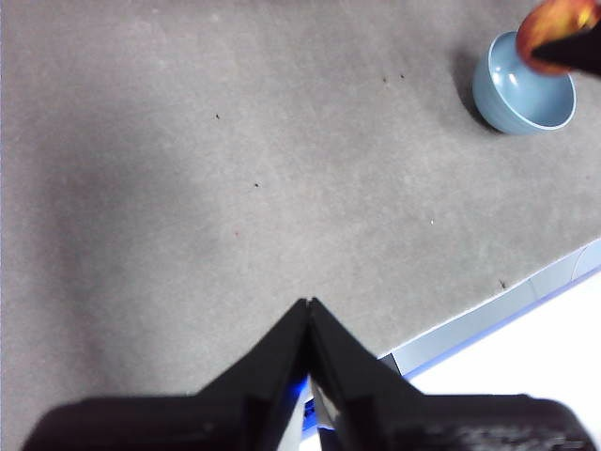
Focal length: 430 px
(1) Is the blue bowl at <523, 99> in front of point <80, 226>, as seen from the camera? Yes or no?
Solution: no
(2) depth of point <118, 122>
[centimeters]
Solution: 35.7 cm
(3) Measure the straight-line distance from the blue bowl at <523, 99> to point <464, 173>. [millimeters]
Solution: 132 mm
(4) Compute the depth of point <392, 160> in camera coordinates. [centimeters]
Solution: 43.7 cm
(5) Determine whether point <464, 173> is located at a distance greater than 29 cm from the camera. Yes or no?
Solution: yes
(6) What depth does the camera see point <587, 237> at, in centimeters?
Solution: 49.7 cm
